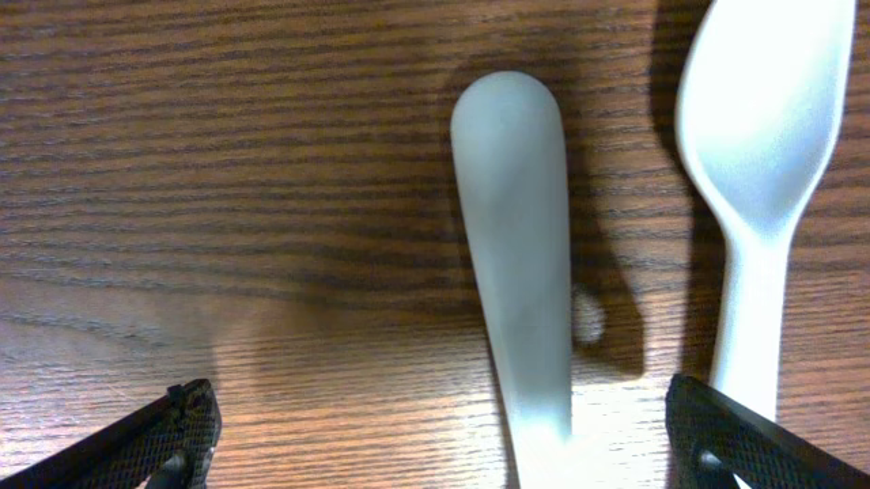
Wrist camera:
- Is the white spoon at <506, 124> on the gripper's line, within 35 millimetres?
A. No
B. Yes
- A.
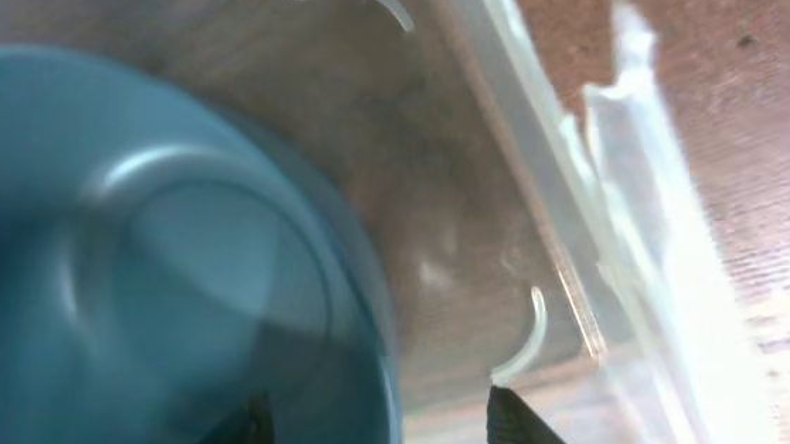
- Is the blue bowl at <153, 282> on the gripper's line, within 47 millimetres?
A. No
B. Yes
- A.
